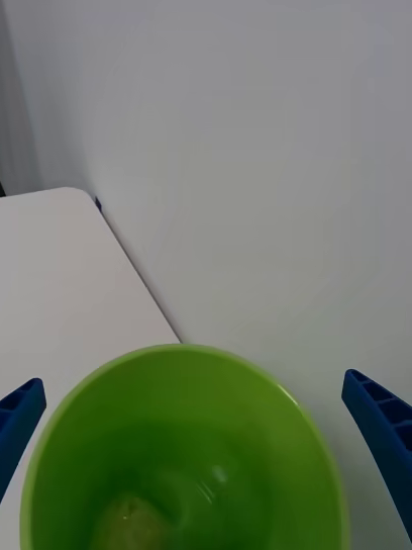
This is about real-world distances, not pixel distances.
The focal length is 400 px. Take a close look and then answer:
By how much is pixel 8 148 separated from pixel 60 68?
0.778m

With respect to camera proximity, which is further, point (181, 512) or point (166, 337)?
point (166, 337)

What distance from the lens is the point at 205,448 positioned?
317 millimetres

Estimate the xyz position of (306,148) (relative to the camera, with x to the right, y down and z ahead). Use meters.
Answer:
(0.070, -0.089, 0.280)

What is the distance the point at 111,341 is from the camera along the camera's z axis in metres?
0.493

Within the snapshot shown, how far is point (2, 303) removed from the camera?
0.495 meters

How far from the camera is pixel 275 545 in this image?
0.850 feet

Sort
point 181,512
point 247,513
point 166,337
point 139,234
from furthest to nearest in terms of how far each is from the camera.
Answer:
1. point 139,234
2. point 166,337
3. point 181,512
4. point 247,513

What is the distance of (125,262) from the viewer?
58.5cm

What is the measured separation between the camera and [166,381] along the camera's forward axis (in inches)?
10.53

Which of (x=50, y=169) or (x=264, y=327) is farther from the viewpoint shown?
(x=50, y=169)

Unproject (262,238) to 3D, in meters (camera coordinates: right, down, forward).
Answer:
(0.048, -0.032, 0.343)

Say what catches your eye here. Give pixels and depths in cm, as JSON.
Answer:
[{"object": "green bin", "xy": [186, 474], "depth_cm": 33.2}]

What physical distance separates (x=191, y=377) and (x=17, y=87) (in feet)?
3.282

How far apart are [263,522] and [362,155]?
25.6 cm

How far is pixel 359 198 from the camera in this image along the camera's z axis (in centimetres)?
25.6

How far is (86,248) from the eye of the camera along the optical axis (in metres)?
0.587

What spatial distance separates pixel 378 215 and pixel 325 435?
191 mm
